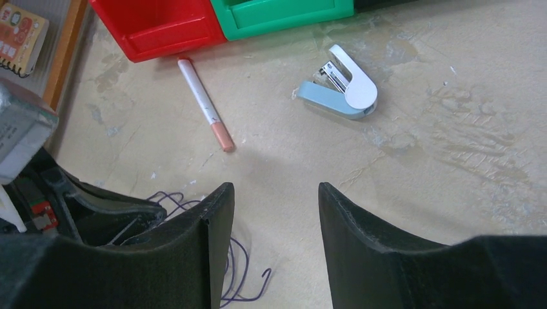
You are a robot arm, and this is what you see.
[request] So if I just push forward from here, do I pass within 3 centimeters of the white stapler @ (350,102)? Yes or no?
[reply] no
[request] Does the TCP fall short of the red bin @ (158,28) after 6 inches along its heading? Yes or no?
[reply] yes
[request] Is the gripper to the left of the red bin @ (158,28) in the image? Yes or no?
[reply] no
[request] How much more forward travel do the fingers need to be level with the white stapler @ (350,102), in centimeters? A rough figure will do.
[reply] The white stapler @ (350,102) is 10 centimeters ahead.
